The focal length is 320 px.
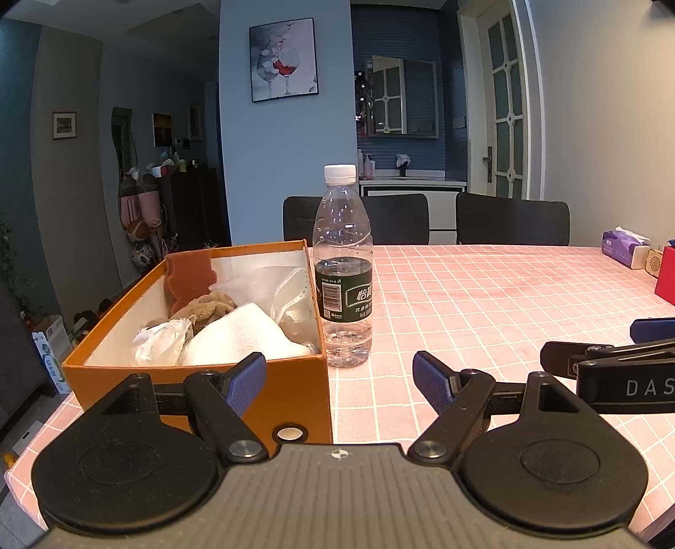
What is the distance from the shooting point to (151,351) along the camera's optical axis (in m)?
0.242

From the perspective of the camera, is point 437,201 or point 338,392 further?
point 437,201

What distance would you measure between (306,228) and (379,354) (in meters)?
0.559

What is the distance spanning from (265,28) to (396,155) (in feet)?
4.884

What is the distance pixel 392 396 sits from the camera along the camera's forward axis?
31.5cm

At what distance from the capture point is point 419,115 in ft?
7.736

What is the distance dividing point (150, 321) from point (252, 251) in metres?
0.180

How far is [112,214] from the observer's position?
217.8cm

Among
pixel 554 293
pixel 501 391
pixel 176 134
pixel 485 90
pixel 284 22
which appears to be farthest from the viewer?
pixel 176 134

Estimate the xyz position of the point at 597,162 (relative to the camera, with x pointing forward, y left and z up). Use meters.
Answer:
(0.805, -0.930, 0.433)

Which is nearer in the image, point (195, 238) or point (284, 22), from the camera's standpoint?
point (284, 22)

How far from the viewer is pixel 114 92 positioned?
1.888 metres

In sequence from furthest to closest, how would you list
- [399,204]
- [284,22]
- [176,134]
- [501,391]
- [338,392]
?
[176,134] > [284,22] > [399,204] > [338,392] > [501,391]

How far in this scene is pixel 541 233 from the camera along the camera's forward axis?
85.3 cm

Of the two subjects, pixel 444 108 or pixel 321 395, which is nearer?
pixel 321 395

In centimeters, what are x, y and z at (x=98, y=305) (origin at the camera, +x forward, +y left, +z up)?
(197.7, 197.2, -19.4)

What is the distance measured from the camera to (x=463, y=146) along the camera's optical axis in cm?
206.3

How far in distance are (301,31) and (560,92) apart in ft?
5.319

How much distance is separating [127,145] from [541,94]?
3.229 meters

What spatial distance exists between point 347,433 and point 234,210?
2.090 metres

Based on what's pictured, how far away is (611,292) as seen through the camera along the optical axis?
1.655 feet

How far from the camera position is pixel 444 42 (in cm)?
196.1

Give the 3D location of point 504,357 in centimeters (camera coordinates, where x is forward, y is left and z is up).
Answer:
(35.5, -20.7, -9.8)
